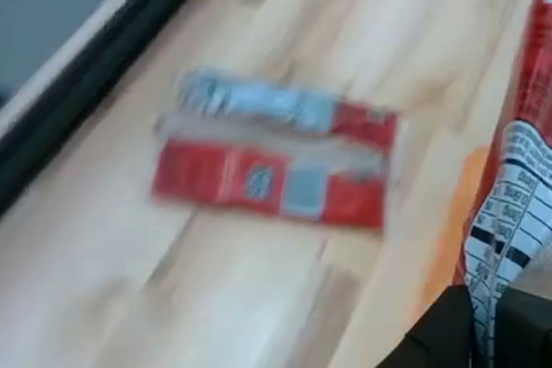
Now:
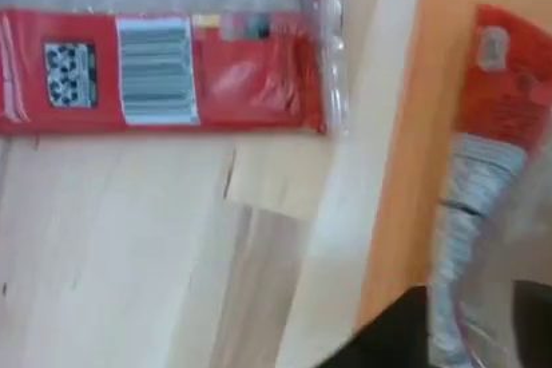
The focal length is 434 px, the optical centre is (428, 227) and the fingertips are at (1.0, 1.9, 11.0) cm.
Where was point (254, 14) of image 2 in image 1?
[360, 172]
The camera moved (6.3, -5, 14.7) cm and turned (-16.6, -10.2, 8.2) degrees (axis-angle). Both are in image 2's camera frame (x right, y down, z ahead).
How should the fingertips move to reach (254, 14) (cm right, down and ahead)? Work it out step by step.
Same point in image 1: (360, 172)
Lens distortion: small
Without the rotation = (360, 172) rotated by (16.6, 10.2, -8.2) degrees = (419, 43)
Disparity in x = 419 - 254 = 165 px
Pixels from centre = 419 - 428 = -9 px
Depth = (focal length * move right - pixels from centre * move ahead) / disparity = (434 * 6.3 - (-9) * 14.7) / 165 = (2734.2 - (-132.3)) / 165 = 2866.5 / 165 = 17.4 cm
Right of the camera = (x - centre x) * depth / focal length = (254 - 428) * 17.4 / 434 = -7.0 cm
Down from the camera = (y - centre y) * depth / focal length = (14 - 227) * 17.4 / 434 = -8.5 cm
Offset = (right, down, depth) - fingertips = (-7.0, -8.5, 17.4) - (1.0, 1.9, 11.0) = (-8.0, -10.4, 6.4) cm
Would the fingertips close on that exact spot? no
